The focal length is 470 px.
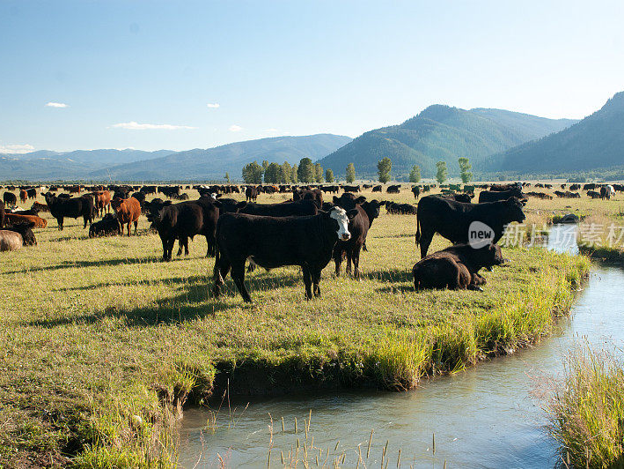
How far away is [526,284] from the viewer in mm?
11942

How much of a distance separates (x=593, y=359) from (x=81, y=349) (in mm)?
7076

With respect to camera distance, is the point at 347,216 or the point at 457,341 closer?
the point at 457,341

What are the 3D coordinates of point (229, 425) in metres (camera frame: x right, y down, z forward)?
(-1.08, 2.49, 6.14)

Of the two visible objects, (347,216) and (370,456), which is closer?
(370,456)

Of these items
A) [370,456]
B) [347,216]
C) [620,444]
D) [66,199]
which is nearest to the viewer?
[620,444]

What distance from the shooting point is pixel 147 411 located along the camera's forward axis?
19.2 ft

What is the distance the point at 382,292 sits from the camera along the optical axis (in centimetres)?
1057

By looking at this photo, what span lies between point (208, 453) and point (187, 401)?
1.36 m

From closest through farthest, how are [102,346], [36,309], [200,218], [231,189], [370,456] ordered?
[370,456] < [102,346] < [36,309] < [200,218] < [231,189]

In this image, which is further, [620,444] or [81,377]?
[81,377]

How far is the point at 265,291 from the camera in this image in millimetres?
10624

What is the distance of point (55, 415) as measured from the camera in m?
5.48

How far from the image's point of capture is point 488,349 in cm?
863

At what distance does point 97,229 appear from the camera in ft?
68.0

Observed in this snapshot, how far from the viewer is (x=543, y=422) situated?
613 cm

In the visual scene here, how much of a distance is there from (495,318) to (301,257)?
3966mm

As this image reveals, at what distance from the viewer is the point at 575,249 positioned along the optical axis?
1939cm

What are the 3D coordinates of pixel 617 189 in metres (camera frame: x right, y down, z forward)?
(40.66, -5.91, 62.73)

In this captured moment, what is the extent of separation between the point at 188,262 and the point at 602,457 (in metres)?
12.1

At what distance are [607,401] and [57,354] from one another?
23.4 ft

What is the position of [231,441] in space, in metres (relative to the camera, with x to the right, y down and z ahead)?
(-0.98, 2.51, 5.73)

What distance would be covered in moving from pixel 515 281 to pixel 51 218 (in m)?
27.6
